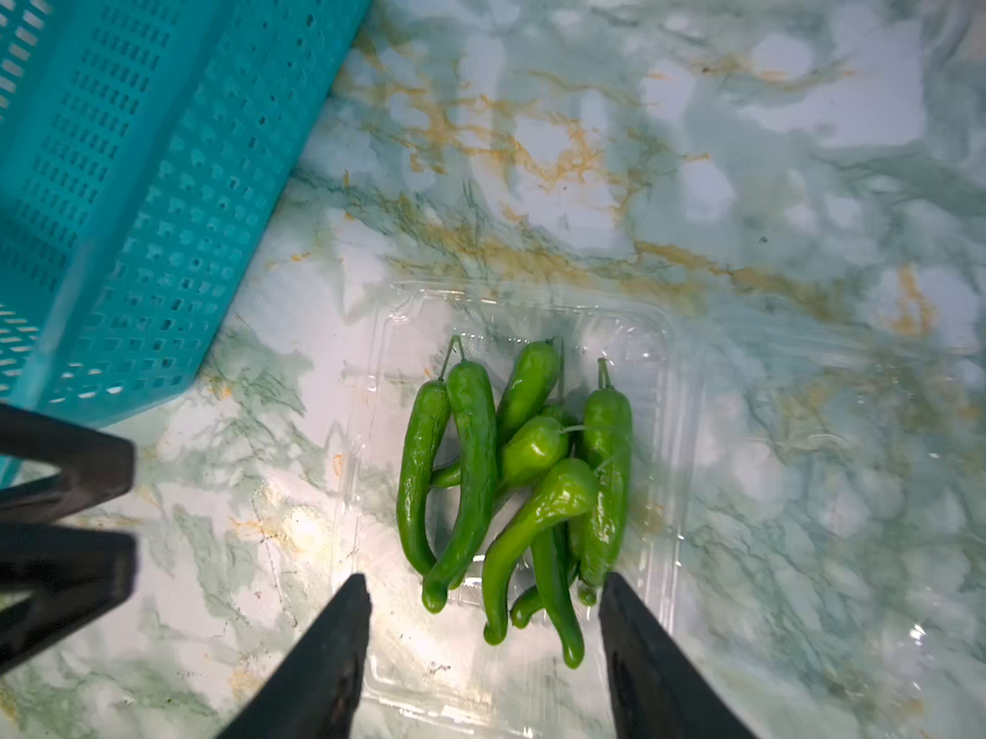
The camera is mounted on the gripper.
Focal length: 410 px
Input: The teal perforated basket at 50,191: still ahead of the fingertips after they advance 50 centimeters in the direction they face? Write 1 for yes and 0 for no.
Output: 0
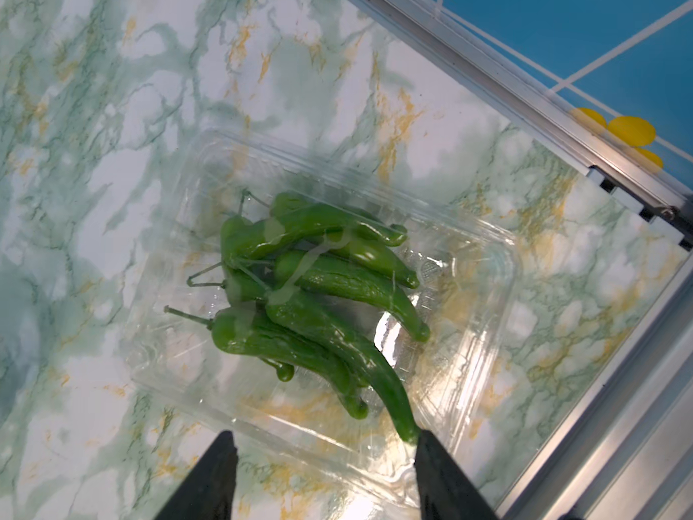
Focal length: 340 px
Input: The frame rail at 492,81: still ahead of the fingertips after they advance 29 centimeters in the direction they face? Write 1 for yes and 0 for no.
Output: 0
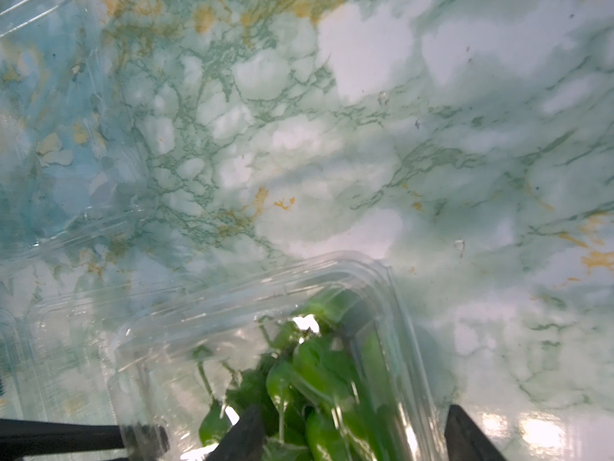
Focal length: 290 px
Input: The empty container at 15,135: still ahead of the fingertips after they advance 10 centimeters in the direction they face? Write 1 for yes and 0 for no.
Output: 1
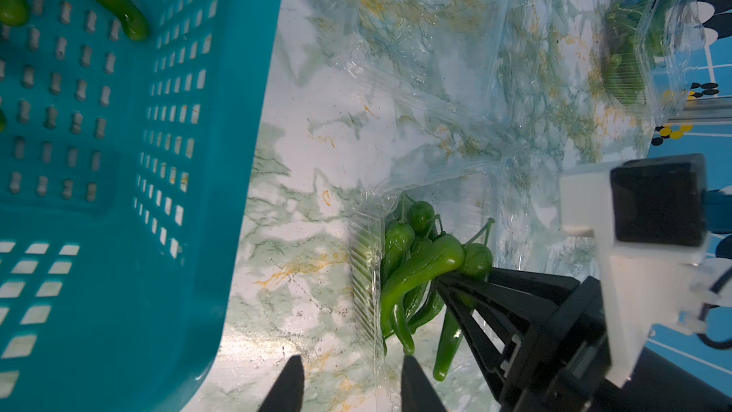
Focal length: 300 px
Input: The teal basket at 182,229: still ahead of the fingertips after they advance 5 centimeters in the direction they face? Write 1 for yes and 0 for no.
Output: 0
